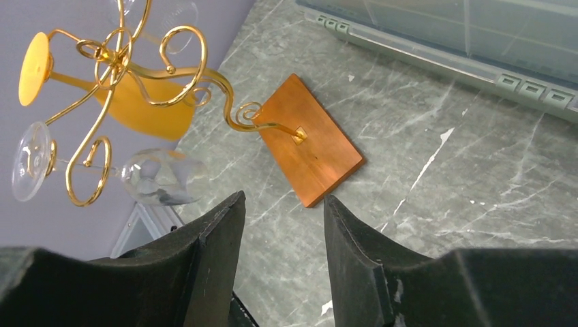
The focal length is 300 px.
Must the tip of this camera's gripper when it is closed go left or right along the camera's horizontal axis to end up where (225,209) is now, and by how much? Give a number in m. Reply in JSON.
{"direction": "left", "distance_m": 0.021}

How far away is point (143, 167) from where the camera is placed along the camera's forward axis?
1.057 ft

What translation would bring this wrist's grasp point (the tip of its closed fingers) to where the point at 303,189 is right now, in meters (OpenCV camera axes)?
(0.021, 0.025, 0.329)

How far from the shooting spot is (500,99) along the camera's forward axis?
1.207 feet

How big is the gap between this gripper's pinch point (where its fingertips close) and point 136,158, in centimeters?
24.6

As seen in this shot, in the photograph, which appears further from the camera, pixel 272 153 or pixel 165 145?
pixel 165 145

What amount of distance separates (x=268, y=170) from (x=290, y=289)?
0.208 metres

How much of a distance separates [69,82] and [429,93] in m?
0.447

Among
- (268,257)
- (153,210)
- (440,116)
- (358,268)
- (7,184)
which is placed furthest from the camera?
(153,210)

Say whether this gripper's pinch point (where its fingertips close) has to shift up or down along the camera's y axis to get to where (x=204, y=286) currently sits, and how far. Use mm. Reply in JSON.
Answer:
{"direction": "down", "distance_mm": 17}

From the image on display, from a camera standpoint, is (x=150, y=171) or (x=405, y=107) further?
(x=405, y=107)

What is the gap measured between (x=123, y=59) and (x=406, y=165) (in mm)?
360

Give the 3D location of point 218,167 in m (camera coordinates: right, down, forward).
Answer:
(-0.160, 0.012, 0.623)

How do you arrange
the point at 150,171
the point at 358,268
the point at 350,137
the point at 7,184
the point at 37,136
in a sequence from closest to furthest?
the point at 358,268, the point at 37,136, the point at 150,171, the point at 350,137, the point at 7,184

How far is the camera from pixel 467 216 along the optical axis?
1.197 feet

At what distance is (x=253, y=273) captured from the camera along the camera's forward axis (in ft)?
1.726

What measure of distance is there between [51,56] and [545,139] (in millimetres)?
530

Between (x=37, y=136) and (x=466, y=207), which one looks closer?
(x=37, y=136)

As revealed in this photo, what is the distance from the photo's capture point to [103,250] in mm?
775

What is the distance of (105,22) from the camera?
20.51 inches

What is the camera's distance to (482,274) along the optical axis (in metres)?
0.032

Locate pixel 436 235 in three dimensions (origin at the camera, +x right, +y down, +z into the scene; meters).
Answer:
(0.184, 0.095, 0.380)

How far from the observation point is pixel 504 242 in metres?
0.341

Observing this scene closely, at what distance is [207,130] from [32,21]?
333 mm

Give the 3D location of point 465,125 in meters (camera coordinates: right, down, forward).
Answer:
(0.224, -0.048, 0.384)

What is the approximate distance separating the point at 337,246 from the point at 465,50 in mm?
280

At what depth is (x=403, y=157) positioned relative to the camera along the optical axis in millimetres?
421
